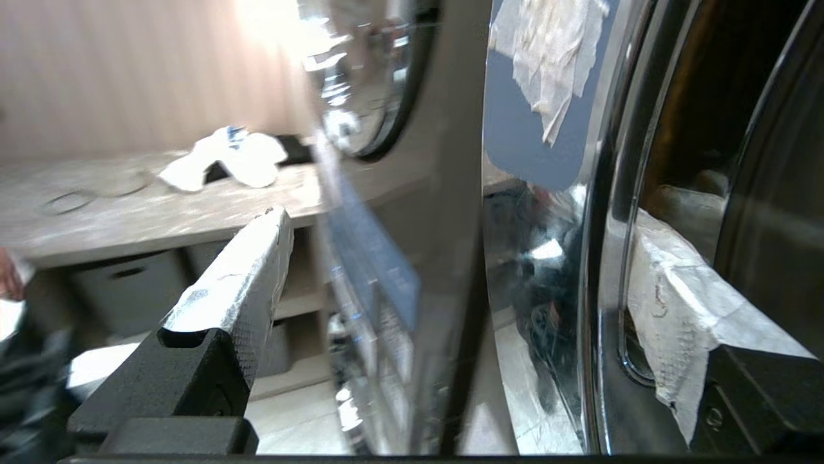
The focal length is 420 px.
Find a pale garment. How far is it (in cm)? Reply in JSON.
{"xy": [226, 158], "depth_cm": 138.4}
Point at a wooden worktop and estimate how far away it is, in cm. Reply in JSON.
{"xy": [129, 219], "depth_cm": 116.1}
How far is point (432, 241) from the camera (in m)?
0.397
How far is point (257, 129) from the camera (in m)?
1.558
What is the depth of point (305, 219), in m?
1.182
